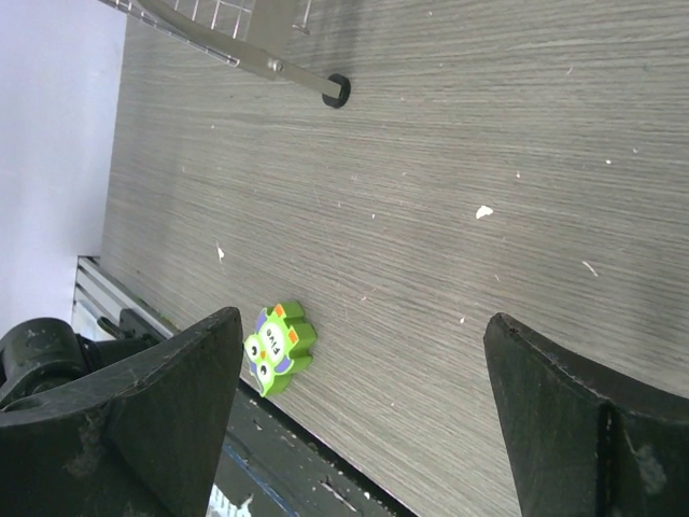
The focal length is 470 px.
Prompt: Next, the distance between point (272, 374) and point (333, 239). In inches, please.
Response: A straight line from point (272, 374) to point (333, 239) would be 4.5in long.

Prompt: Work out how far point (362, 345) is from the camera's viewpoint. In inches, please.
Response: Along the camera's viewing axis, point (362, 345) is 12.6in out.

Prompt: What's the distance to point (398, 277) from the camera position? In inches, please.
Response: The camera's distance to point (398, 277) comes out to 11.8in.

